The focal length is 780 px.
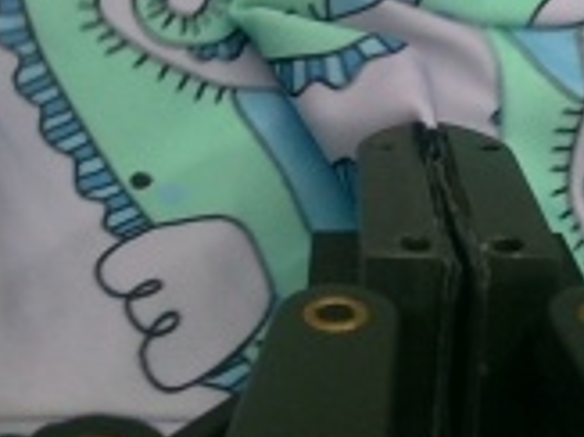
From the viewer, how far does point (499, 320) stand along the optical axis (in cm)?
7.7

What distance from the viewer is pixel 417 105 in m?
0.101

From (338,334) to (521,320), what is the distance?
0.020 meters

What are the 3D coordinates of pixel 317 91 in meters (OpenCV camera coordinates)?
(0.003, -0.017, 0.100)

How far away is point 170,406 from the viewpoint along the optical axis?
0.288 feet

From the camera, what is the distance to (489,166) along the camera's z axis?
9.2 centimetres

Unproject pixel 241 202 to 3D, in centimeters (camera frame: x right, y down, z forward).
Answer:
(-0.6, -0.2, 9.6)

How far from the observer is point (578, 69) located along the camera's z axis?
4.26 inches

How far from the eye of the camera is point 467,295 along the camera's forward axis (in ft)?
0.261

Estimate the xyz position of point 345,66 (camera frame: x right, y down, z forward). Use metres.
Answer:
(0.007, -0.020, 0.101)

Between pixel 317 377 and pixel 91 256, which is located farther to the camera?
pixel 91 256

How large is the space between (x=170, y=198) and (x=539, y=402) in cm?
4.8

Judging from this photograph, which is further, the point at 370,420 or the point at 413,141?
the point at 413,141

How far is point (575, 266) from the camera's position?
0.266 ft

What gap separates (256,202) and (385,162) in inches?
0.65

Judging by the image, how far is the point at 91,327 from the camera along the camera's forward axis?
0.089 metres

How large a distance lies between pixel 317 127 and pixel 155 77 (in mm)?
22

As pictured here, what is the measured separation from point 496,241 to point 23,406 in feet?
0.170

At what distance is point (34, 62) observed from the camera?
0.110 m

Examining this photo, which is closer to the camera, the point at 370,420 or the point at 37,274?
the point at 370,420
